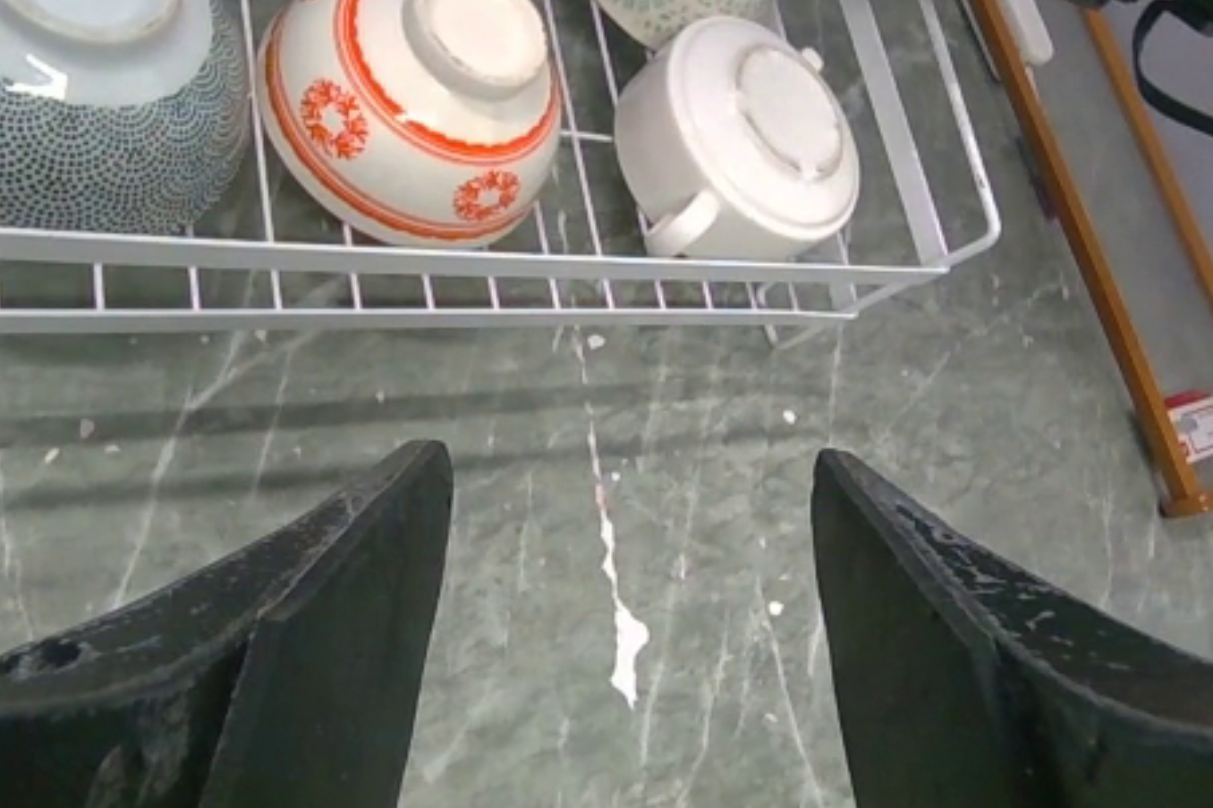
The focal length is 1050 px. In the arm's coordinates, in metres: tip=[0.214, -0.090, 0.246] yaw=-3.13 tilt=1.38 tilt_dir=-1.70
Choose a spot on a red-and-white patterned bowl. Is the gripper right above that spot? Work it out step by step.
Red-and-white patterned bowl: pixel (409, 89)
Spot straight below the gripper: (193, 666)
Offset right in the picture ~ 0.011 m
Offset up in the picture ~ 0.168 m
Picture right, in the arm's axes = (cos(yaw), sin(yaw)) = (cos(-3.13), sin(-3.13)) = (-1.000, -0.012)
Picture up, in the arm's axes = (-sin(yaw), cos(yaw)) = (0.012, -1.000)
Move = offset right * picture right + offset up * picture up = 0.011 * (-1.000, -0.012) + 0.168 * (0.012, -1.000) = (-0.009, -0.168) m
Target = tip + move = (0.214, -0.090) + (-0.009, -0.168) = (0.205, -0.258) m
Length of the move = sqrt((-0.009)**2 + (-0.168)**2) = 0.168 m
Lined up (within 0.02 m)? 0.168 >= 0.02, so no
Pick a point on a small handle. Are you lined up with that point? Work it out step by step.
Small handle: pixel (677, 232)
Spot straight below the gripper: (193, 666)
Offset right in the picture ~ 0.133 m
Offset up in the picture ~ 0.167 m
Picture right, in the arm's axes = (cos(yaw), sin(yaw)) = (cos(-3.13), sin(-3.13)) = (-1.000, -0.012)
Picture up, in the arm's axes = (-sin(yaw), cos(yaw)) = (0.012, -1.000)
Move = offset right * picture right + offset up * picture up = 0.133 * (-1.000, -0.012) + 0.167 * (0.012, -1.000) = (-0.131, -0.169) m
Target = tip + move = (0.214, -0.090) + (-0.131, -0.169) = (0.083, -0.259) m
Length of the move = sqrt((-0.131)**2 + (-0.169)**2) = 0.214 m
Lined up (within 0.02 m)? 0.214 >= 0.02, so no
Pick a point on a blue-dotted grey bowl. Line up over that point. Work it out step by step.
Blue-dotted grey bowl: pixel (22, 63)
Spot straight below the gripper: (193, 666)
Offset right in the picture ~ -0.092 m
Offset up in the picture ~ 0.127 m
Picture right, in the arm's axes = (cos(yaw), sin(yaw)) = (cos(-3.13), sin(-3.13)) = (-1.000, -0.012)
Picture up, in the arm's axes = (-sin(yaw), cos(yaw)) = (0.012, -1.000)
Move = offset right * picture right + offset up * picture up = -0.092 * (-1.000, -0.012) + 0.127 * (0.012, -1.000) = (0.094, -0.126) m
Target = tip + move = (0.214, -0.090) + (0.094, -0.126) = (0.308, -0.216) m
Length of the move = sqrt(0.094**2 + (-0.126)**2) = 0.157 m
Lined up before the move (within 0.02 m)? 0.157 >= 0.02, so no
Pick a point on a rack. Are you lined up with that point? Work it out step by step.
Rack: pixel (4, 291)
Spot straight below the gripper: (193, 666)
Offset right in the picture ~ -0.079 m
Offset up in the picture ~ 0.106 m
Picture right, in the arm's axes = (cos(yaw), sin(yaw)) = (cos(-3.13), sin(-3.13)) = (-1.000, -0.012)
Picture up, in the arm's axes = (-sin(yaw), cos(yaw)) = (0.012, -1.000)
Move = offset right * picture right + offset up * picture up = -0.079 * (-1.000, -0.012) + 0.106 * (0.012, -1.000) = (0.080, -0.105) m
Target = tip + move = (0.214, -0.090) + (0.080, -0.105) = (0.294, -0.195) m
Length of the move = sqrt(0.080**2 + (-0.105)**2) = 0.132 m
Lined up (within 0.02 m)? 0.132 >= 0.02, so no
